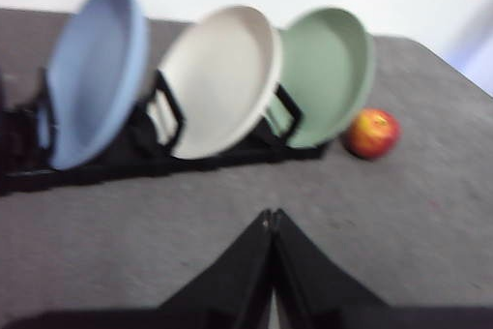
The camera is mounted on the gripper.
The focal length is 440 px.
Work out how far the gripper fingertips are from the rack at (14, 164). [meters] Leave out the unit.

0.391

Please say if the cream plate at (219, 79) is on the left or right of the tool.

left

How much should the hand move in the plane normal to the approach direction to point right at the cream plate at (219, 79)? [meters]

left 0.064, down 0.053

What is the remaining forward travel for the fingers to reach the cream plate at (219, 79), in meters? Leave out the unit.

0.414

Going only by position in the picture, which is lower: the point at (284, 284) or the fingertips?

the point at (284, 284)

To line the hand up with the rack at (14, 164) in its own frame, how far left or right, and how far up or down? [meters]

left 0.252, down 0.106

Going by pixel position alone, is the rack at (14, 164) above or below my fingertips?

above

